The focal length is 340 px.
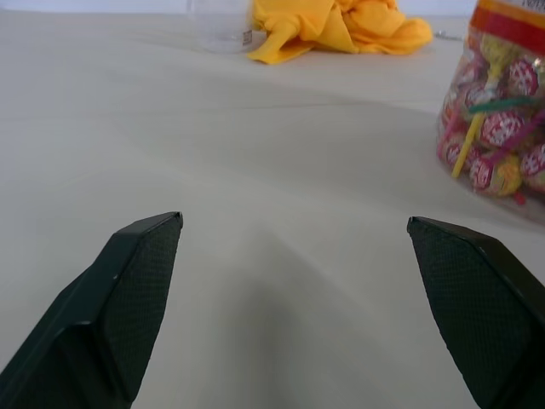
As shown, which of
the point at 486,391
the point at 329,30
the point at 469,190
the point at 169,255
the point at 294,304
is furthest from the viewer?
the point at 329,30

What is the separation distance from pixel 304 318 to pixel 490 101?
0.519 feet

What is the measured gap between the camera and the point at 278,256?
152mm

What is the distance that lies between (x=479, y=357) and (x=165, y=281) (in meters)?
0.073

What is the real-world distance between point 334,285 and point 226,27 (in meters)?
0.355

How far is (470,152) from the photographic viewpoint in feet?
0.662

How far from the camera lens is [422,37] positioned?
0.403 metres

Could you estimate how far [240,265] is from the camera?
0.479ft

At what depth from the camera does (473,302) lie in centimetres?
7.0

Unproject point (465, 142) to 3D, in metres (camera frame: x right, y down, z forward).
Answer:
(0.118, -0.039, 0.203)

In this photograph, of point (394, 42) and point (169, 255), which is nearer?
point (169, 255)

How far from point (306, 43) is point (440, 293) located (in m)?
0.385

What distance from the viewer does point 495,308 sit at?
6.4 centimetres

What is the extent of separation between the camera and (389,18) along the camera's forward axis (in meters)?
0.379

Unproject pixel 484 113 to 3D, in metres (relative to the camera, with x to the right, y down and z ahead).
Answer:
(0.120, -0.052, 0.188)

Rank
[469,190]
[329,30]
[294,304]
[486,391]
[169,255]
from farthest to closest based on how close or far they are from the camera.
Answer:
[329,30], [469,190], [294,304], [169,255], [486,391]

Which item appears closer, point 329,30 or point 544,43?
point 544,43

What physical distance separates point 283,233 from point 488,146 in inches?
5.14

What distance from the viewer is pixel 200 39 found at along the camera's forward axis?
407 millimetres

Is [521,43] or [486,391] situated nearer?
[486,391]

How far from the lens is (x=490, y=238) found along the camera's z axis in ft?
0.247

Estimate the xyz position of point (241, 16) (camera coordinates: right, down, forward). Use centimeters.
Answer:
(-3.5, -21.7, 38.1)
